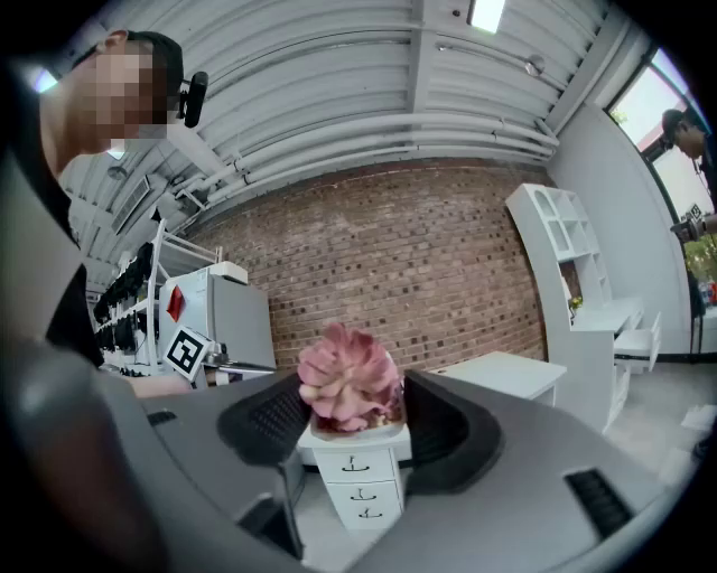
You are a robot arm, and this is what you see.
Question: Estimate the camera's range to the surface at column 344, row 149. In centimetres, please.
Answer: 115.3

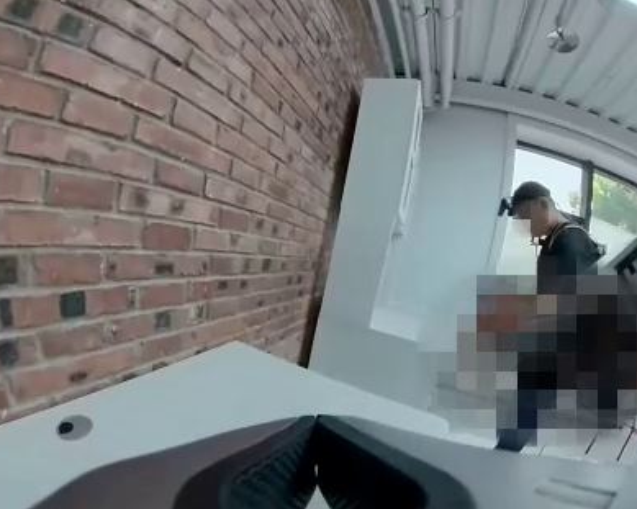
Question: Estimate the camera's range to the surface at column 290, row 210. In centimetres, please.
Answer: 86.1

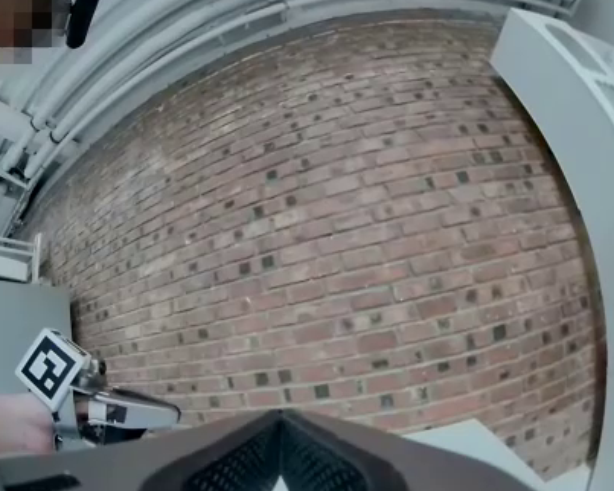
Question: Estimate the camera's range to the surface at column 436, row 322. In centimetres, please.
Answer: 56.5

